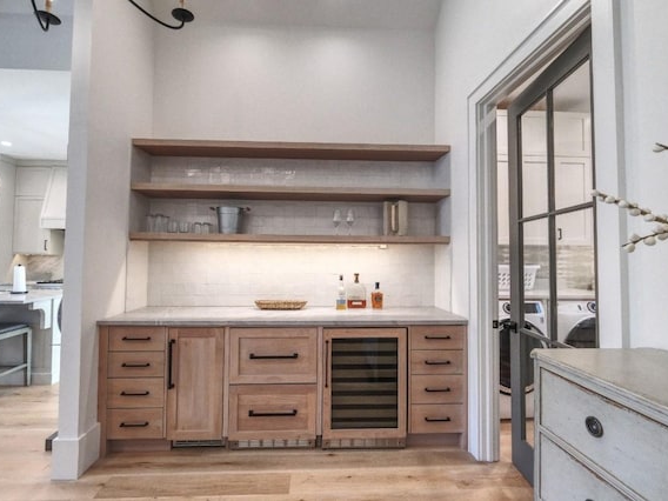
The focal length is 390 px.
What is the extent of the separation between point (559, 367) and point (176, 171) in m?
2.89

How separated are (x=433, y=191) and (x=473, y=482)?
1.84m

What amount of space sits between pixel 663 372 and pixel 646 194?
2.01ft

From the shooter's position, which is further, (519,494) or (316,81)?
(316,81)

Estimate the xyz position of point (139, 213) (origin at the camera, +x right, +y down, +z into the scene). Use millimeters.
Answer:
(-1452, -277, 2851)

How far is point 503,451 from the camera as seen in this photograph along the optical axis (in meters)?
2.53

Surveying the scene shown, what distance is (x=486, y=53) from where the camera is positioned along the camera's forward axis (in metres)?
2.30

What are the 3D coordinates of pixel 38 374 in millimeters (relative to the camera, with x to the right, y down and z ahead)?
(-2880, 1206, 3696)

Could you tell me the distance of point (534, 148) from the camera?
6.79 ft

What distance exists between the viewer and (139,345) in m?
2.36

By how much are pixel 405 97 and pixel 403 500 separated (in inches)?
111

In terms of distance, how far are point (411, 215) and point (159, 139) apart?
2.01 meters

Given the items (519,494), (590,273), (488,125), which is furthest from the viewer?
(488,125)

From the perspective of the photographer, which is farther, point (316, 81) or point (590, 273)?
point (316, 81)

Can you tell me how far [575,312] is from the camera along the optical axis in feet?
5.74

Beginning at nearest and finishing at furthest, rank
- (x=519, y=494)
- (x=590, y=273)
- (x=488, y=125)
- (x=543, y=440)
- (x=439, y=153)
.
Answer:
(x=543, y=440) < (x=590, y=273) < (x=519, y=494) < (x=488, y=125) < (x=439, y=153)

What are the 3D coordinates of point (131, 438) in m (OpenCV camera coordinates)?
(-1.24, 1.15, 2.34)

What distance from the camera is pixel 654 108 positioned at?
4.07 feet

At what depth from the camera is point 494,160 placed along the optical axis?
2415mm

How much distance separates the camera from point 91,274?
2.20 metres

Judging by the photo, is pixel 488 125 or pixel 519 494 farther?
pixel 488 125

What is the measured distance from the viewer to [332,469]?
2.25m

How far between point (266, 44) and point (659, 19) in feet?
8.64
